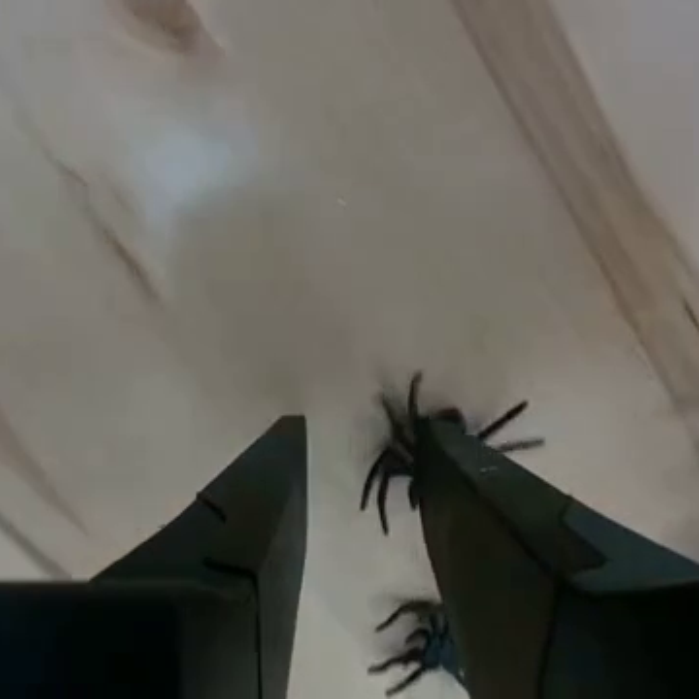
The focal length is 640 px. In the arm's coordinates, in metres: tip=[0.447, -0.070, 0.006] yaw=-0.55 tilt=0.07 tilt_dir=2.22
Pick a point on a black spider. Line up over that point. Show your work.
Black spider: at (402, 445)
Spot straight below the gripper: (377, 434)
Offset right in the picture ~ 0.005 m
Offset up in the picture ~ -0.002 m
Picture right, in the arm's axes = (cos(yaw), sin(yaw)) = (cos(-0.55), sin(-0.55)) = (0.853, -0.523)
Picture up, in the arm's axes = (-sin(yaw), cos(yaw)) = (0.523, 0.853)
Move = offset right * picture right + offset up * picture up = 0.005 * (0.853, -0.523) + (-0.002) * (0.523, 0.853) = (0.003, -0.004) m
Target = tip + move = (0.447, -0.070) + (0.003, -0.004) = (0.450, -0.074) m
Distance to move = sqrt(0.003**2 + (-0.004)**2) = 0.005 m
Lined up before moving (within 0.02 m)? 0.005 < 0.02, so yes
